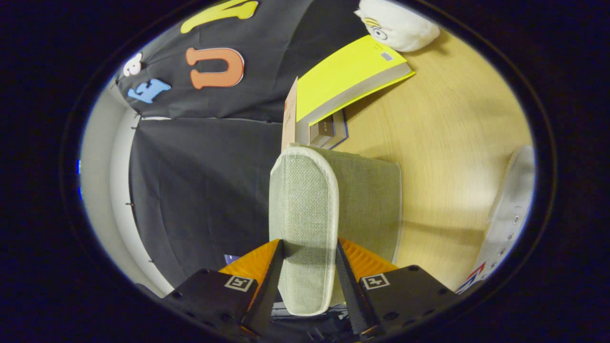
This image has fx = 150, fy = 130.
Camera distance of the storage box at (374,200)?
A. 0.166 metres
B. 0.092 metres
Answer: A. 0.166 metres
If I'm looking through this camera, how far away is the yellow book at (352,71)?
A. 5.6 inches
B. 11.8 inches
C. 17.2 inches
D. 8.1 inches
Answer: D. 8.1 inches
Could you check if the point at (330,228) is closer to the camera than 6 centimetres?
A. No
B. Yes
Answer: A. No
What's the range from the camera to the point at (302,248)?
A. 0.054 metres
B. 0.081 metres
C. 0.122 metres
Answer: C. 0.122 metres
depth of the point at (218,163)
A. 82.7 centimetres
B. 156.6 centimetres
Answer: A. 82.7 centimetres
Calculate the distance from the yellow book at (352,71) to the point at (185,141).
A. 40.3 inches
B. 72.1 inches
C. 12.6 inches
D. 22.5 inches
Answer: A. 40.3 inches
